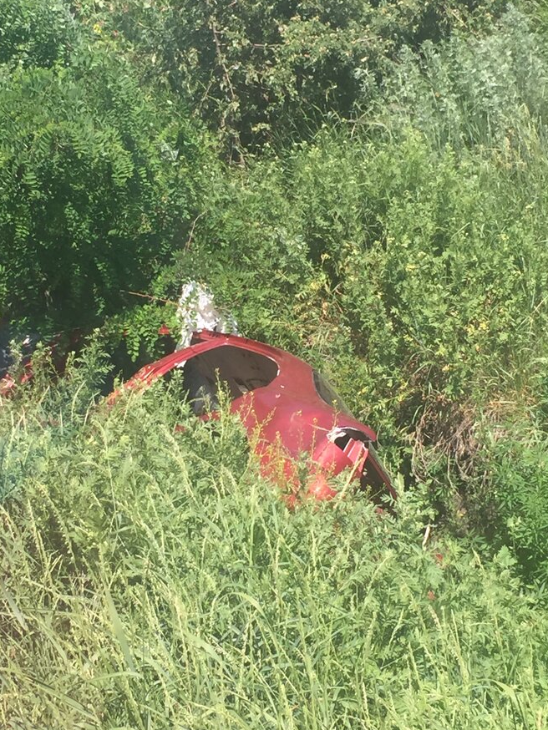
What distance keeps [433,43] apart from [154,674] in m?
6.67

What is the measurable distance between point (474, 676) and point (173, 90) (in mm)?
5971

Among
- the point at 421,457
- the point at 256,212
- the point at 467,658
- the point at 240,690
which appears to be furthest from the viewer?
the point at 256,212

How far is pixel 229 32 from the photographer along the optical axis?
7.23 meters

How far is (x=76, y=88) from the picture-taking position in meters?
5.10

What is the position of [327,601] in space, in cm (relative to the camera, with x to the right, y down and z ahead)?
(17, 74, 283)

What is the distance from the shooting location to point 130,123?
5.07 meters

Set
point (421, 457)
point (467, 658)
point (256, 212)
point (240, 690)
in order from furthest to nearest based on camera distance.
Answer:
point (256, 212), point (421, 457), point (467, 658), point (240, 690)

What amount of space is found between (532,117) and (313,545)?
473cm

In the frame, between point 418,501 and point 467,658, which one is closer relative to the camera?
point 467,658

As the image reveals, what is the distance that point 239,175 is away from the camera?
22.7 feet

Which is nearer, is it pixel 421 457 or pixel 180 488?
pixel 180 488

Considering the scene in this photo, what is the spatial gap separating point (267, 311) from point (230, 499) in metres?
2.45

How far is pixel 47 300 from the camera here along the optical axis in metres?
5.36

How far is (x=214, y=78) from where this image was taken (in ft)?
24.2

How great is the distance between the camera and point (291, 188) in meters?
6.55

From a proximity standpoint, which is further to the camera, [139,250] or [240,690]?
[139,250]

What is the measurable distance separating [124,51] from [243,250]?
9.30 ft

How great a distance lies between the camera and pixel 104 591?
282cm

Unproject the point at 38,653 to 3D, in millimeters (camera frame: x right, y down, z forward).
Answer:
(-711, 873, 2688)

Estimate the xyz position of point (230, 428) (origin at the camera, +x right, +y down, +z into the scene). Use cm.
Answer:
(-18, 27, 376)

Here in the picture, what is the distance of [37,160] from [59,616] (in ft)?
8.85

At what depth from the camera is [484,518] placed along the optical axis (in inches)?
184
